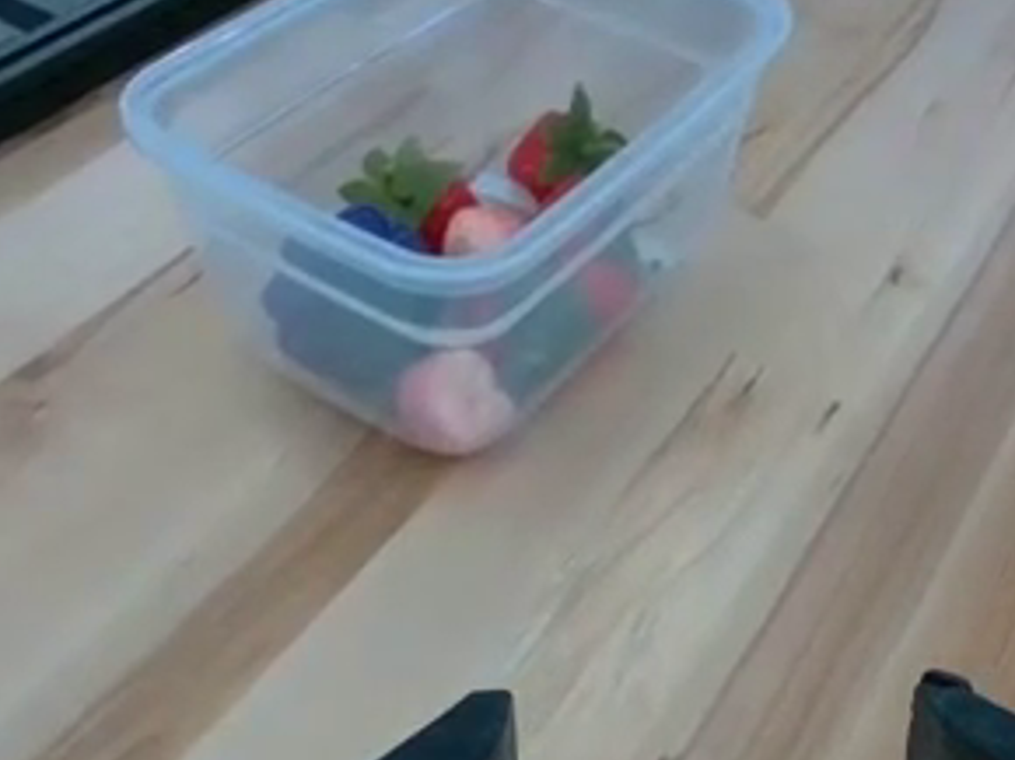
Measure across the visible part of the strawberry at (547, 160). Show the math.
Real size: about 3.4 cm
Edges: (519, 185), (596, 119)
Size in pixels = sqrt((596 - 519)^2 + (185 - 119)^2) = 101 px
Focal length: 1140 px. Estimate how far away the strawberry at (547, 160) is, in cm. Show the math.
Distance = focal length * real size / size in pixels = 1140 * 3.4 / 101 = 38.4 cm
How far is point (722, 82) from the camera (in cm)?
30.8
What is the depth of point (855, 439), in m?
0.344
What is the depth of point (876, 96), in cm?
46.6
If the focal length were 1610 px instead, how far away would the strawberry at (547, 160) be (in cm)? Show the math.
Distance = focal length * real size / size in pixels = 1610 * 3.4 / 101 = 54.2 cm
